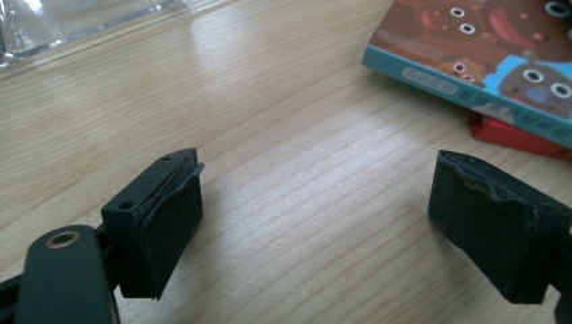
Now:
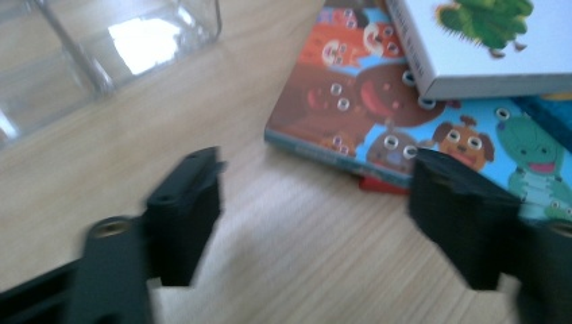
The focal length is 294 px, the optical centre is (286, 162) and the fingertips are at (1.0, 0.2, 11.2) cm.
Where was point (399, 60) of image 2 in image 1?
out of view
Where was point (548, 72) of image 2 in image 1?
out of view
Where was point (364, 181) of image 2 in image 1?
[483, 127]
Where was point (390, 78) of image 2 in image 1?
[529, 8]
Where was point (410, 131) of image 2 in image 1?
[559, 67]
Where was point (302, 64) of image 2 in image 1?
out of view
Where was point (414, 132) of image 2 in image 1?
[565, 69]
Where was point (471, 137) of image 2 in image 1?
out of view
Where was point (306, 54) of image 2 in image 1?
out of view
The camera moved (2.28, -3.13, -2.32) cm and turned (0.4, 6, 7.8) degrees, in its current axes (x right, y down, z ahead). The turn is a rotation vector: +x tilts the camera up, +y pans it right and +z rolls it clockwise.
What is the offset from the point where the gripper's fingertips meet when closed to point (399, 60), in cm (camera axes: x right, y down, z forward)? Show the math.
Same point in image 1: out of view, so can't triangulate
Depth by eye ≈ 16.0 cm
Right of the camera = (x − centre x) × depth ÷ focal length = (399 − 286) × 16.0 ÷ 294 = 6.1 cm
Down from the camera = (y − centre y) × depth ÷ focal length = (60 − 162) × 16.0 ÷ 294 = -5.6 cm
From the fingertips = (right, down, depth) − fingertips = (6.1, -5.6, 16.0) − (1.0, 0.2, 11.2) = (5.1, -5.8, 4.8) cm
Between the fingers? no
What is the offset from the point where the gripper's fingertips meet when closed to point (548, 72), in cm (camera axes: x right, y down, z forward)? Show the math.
Same point in image 1: out of view, so can't triangulate
Depth by eye ≈ 12.8 cm
Right of the camera = (x − centre x) × depth ÷ focal length = (548 − 286) × 12.8 ÷ 294 = 11.4 cm
Down from the camera = (y − centre y) × depth ÷ focal length = (72 − 162) × 12.8 ÷ 294 = -3.9 cm
From the fingertips = (right, down, depth) − fingertips = (11.4, -3.9, 12.8) − (1.0, 0.2, 11.2) = (10.4, -4.1, 1.6) cm
Between the fingers? no
